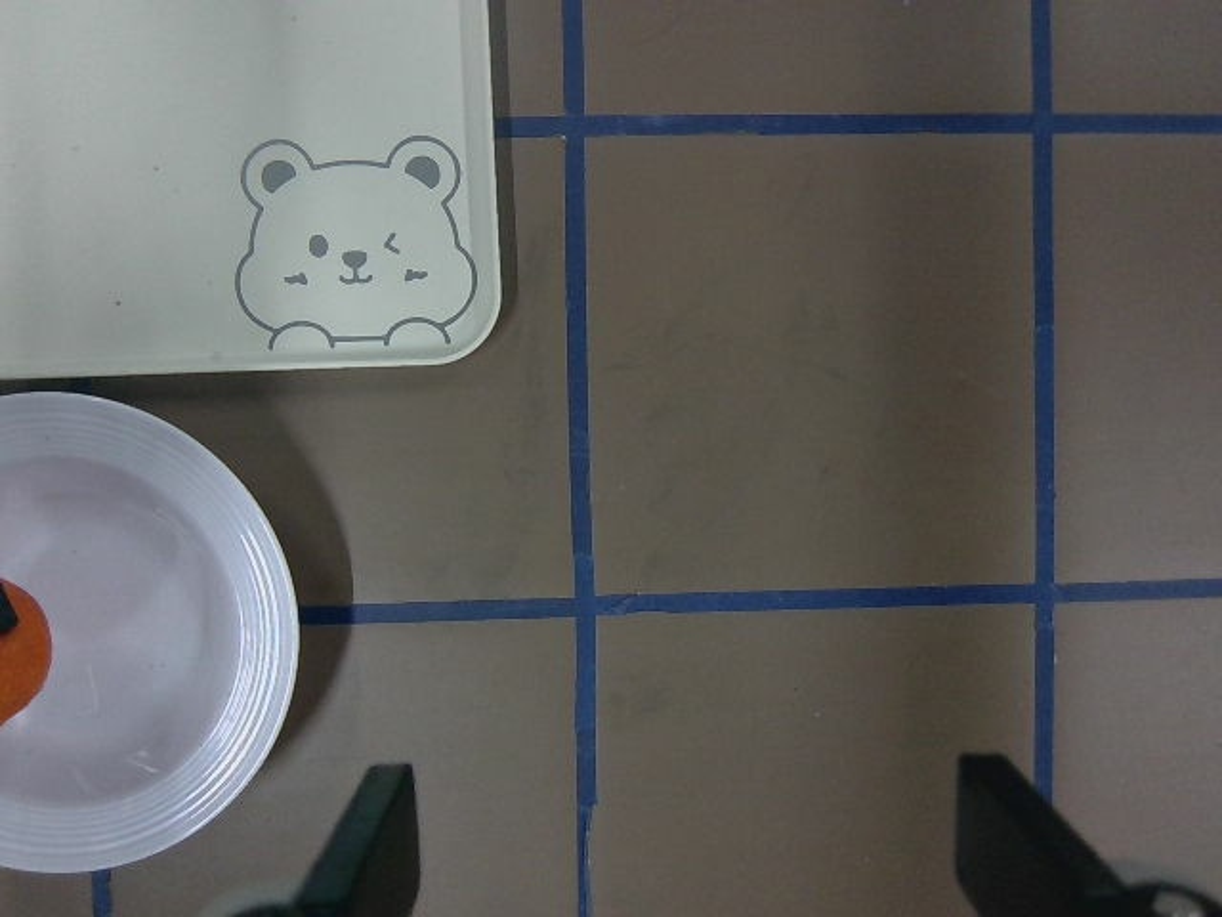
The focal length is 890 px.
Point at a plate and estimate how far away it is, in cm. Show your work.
Pixel: (146, 553)
Endpoints: (148, 415), (148, 854)
Size in the image = 854 − 415 = 439 px
Real size ≈ 20.9 cm
Depth = focal length × real size / size in the image = 890 × 20.9 / 439 = 42.4 cm
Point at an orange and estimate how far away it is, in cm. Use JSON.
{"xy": [23, 621], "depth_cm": 37.4}
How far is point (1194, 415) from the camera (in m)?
0.459
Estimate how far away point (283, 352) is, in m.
0.436
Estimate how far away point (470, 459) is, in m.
0.444
